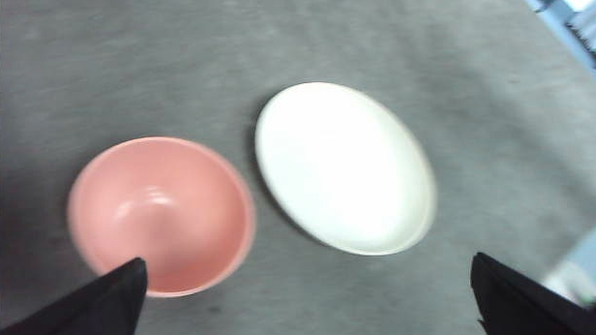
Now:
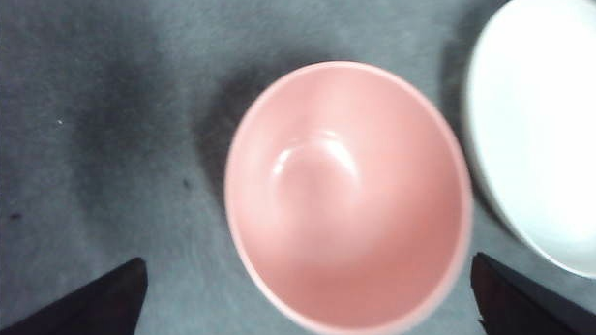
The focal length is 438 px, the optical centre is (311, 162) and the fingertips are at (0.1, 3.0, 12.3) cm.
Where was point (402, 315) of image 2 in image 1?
[212, 280]
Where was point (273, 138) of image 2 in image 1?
[110, 195]
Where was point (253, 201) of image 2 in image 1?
[101, 238]
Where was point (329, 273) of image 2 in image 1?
[166, 276]
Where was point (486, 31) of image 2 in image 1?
[265, 111]
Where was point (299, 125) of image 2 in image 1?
[130, 184]
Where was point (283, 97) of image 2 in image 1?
[111, 164]
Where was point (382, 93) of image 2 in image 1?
[184, 155]
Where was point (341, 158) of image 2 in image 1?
[167, 204]
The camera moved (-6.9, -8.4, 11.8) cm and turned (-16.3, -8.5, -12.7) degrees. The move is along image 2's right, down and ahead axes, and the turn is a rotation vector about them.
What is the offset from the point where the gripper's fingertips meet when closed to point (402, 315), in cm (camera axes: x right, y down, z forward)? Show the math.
In image 1: (212, 280)
Lens distortion: small
With the camera's turn undone = (212, 280) rotated by (16.3, 8.5, 12.7) degrees = (272, 136)
Shift in y = 136 - 315 = -179 px
Pixels from centre = 136 - 162 = -26 px
Depth = (focal length × move down - pixels from centre × move ahead) / shift = (438 × (-8.4) - (-26) × 11.8) / (-179) = (-3679.2 - (-306.8)) / (-179) = -3372.4 / (-179) = 18.8 cm
Right of the camera = (x - centre x) × depth / focal length = (402 - 311) × 18.8 / 438 = 3.9 cm
Down from the camera = (y - centre y) × depth / focal length = (315 - 162) × 18.8 / 438 = 6.6 cm
Offset = (right, down, depth) - fingertips = (3.9, 6.6, 18.8) - (0.1, 3.0, 12.3) = (3.8, 3.6, 6.5) cm
Between the fingers? no
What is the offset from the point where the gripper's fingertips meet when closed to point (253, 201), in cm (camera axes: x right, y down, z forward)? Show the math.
In image 1: (101, 238)
Lens distortion: small
With the camera's turn undone = (101, 238) rotated by (16.3, 8.5, 12.7) degrees = (178, 74)
Shift in y = 74 - 201 = -127 px
Pixels from centre = 74 - 162 = -88 px
Depth = (focal length × move down - pixels from centre × move ahead) / shift = (438 × (-8.4) - (-88) × 11.8) / (-127) = (-3679.2 - (-1038.4)) / (-127) = -2640.8 / (-127) = 20.8 cm
Right of the camera = (x - centre x) × depth / focal length = (253 - 311) × 20.8 / 438 = -2.8 cm
Down from the camera = (y - centre y) × depth / focal length = (201 - 162) × 20.8 / 438 = 1.9 cm
Offset = (right, down, depth) - fingertips = (-2.8, 1.9, 20.8) - (0.1, 3.0, 12.3) = (-2.9, -1.1, 8.5) cm
Between the fingers? no
